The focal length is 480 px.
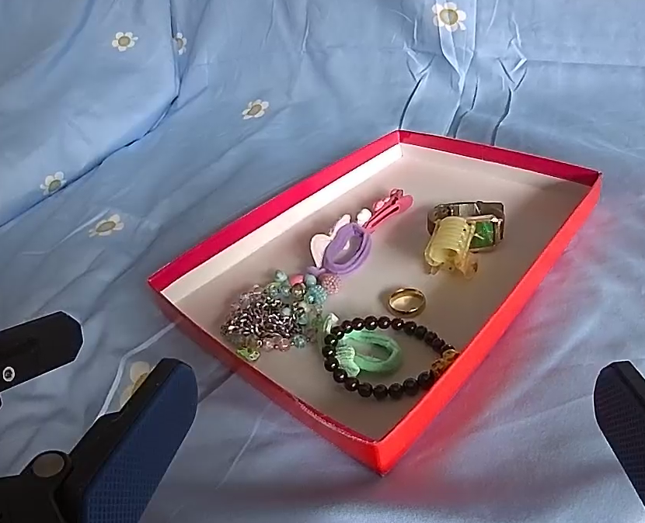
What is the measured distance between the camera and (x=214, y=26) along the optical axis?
78.4 centimetres

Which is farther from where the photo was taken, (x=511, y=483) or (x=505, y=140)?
(x=505, y=140)

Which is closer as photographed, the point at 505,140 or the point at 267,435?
the point at 267,435

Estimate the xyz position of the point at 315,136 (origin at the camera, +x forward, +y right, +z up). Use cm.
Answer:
(60.3, -1.0, 16.1)

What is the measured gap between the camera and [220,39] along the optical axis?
785mm

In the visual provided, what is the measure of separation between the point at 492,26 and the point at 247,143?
35.9 cm

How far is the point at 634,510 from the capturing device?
13.3cm

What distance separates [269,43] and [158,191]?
1.084ft

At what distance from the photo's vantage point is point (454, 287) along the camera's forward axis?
293 mm

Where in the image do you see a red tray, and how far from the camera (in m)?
(385, 446), 0.185 m

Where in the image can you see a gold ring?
[405,301]

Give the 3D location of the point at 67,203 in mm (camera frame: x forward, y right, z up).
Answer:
(622, -373, 75)

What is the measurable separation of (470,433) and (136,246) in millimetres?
384

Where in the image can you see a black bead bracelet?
[392,356]

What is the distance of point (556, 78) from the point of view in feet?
1.635

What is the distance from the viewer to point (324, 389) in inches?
9.67

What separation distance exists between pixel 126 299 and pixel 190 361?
0.350 ft

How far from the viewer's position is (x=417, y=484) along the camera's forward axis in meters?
0.182

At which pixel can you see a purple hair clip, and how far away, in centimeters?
(342, 247), 34.2 centimeters

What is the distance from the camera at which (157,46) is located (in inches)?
32.36

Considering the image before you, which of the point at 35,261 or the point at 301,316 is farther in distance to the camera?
the point at 35,261
